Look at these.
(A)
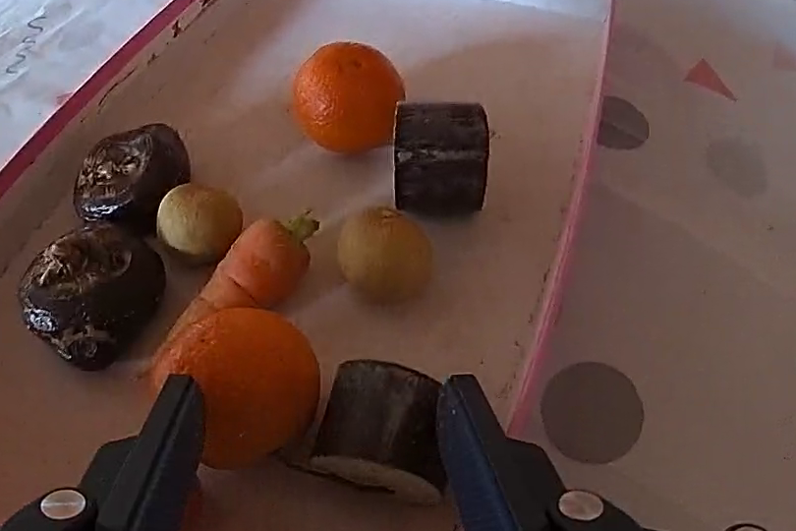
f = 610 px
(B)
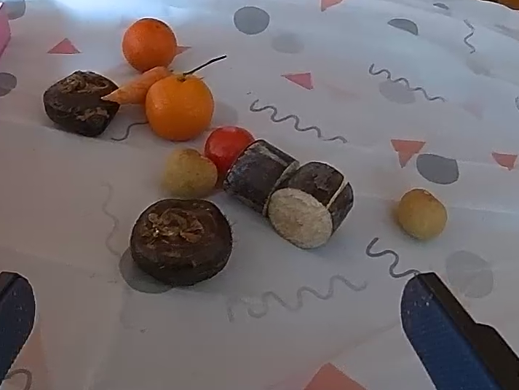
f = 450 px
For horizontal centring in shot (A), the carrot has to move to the right.
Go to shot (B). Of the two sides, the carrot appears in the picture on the left.
